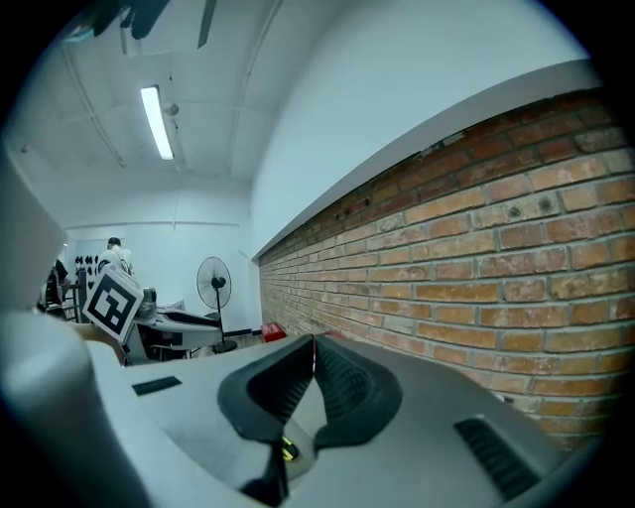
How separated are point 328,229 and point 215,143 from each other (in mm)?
2531

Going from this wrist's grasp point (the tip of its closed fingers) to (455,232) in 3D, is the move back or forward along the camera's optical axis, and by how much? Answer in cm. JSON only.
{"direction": "forward", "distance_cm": 19.3}

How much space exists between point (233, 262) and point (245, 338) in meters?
1.302

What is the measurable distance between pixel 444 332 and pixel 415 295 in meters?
0.137

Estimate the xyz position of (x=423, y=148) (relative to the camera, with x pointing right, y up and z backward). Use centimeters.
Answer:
(28.9, 29.7, -30.9)

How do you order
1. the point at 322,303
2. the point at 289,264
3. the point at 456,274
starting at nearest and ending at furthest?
the point at 456,274 < the point at 322,303 < the point at 289,264

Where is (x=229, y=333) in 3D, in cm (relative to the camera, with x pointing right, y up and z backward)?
(-149.6, -131.9, -215.7)

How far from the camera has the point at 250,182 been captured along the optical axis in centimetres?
271.0

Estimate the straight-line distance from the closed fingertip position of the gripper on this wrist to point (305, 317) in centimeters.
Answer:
96.9

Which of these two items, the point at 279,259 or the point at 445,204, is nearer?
the point at 445,204

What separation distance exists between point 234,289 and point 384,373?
2734 millimetres

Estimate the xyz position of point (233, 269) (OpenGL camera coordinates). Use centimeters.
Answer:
(-144.4, -22.8, -236.2)

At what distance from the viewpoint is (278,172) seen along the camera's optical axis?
1.079 meters

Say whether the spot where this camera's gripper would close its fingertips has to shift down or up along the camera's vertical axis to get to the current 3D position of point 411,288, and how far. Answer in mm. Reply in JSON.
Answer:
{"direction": "down", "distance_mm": 45}

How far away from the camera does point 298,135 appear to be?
0.767 meters

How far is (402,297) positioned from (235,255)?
2.607 meters

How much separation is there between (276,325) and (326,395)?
160.3cm

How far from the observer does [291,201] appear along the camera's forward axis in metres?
0.840

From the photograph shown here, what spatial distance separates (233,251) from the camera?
2.399m

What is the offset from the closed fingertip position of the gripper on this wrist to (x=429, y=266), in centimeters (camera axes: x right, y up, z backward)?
(31.8, 2.4, -25.7)

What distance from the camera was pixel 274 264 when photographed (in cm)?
166.1

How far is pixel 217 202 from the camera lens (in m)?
2.361

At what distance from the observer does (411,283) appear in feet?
1.339

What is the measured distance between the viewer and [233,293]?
2.307 meters

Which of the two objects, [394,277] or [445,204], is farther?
[394,277]

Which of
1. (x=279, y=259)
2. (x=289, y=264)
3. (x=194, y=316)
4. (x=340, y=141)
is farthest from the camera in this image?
(x=279, y=259)

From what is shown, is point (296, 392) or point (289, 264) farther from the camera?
point (289, 264)
